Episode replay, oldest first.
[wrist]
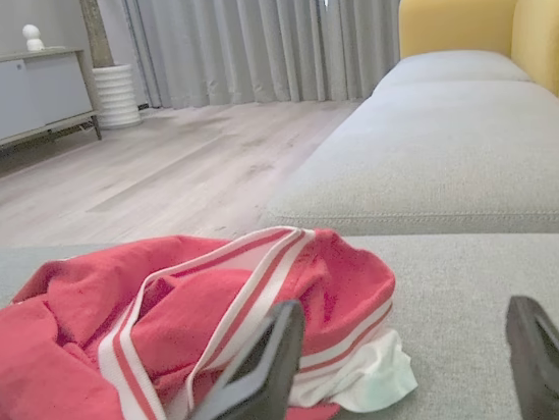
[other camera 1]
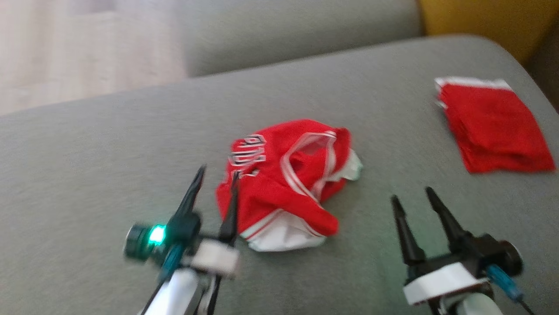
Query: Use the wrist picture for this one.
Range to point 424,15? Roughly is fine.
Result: 2.6 metres
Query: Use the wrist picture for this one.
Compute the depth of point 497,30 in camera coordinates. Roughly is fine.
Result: 2.5 metres
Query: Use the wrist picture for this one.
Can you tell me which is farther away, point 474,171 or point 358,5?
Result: Point 358,5
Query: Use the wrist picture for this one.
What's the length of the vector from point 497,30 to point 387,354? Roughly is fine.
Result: 2.7 metres
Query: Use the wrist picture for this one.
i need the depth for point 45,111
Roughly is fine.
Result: 2.8 metres
